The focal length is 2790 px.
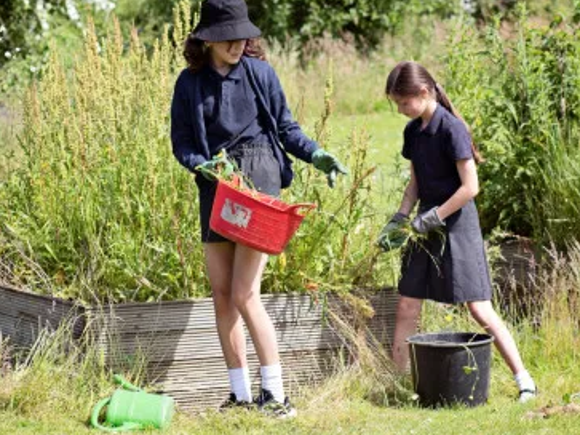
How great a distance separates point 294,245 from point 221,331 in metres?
1.20

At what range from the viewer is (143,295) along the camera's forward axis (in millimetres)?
12961

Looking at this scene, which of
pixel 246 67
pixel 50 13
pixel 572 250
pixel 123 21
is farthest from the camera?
pixel 123 21

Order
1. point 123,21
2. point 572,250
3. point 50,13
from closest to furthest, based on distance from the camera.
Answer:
point 572,250 → point 50,13 → point 123,21

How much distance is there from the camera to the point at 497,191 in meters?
15.8

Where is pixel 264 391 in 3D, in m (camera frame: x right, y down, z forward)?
(-0.11, 0.75, 12.05)

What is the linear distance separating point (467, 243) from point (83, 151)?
2128mm

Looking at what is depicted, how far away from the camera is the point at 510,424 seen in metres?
11.6

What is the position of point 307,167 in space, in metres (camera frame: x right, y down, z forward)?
(0.09, -0.25, 14.10)

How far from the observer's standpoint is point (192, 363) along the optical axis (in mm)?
12469

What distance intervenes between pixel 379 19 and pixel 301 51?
1.70m

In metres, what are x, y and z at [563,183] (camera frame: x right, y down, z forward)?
(1.46, -0.18, 14.89)

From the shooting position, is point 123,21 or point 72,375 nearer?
point 72,375

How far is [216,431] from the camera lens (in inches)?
455

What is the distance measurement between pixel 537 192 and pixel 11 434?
5240mm

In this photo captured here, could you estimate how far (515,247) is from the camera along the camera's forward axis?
15.2 meters

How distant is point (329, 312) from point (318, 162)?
4.12 ft

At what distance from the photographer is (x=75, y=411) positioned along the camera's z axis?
11830mm

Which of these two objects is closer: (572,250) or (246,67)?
(246,67)

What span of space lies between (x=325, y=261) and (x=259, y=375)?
3.30 feet

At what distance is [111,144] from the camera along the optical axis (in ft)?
45.3

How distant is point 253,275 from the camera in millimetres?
11762

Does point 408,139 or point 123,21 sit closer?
point 408,139
